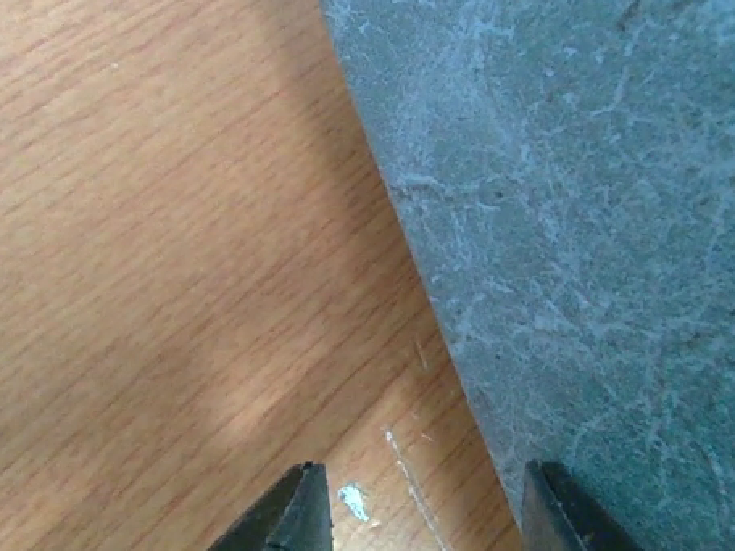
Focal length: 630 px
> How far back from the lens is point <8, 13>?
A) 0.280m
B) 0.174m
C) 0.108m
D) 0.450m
C
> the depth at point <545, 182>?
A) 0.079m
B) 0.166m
A
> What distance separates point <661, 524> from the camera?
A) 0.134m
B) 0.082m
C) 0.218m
B
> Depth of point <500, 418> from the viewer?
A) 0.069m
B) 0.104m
B
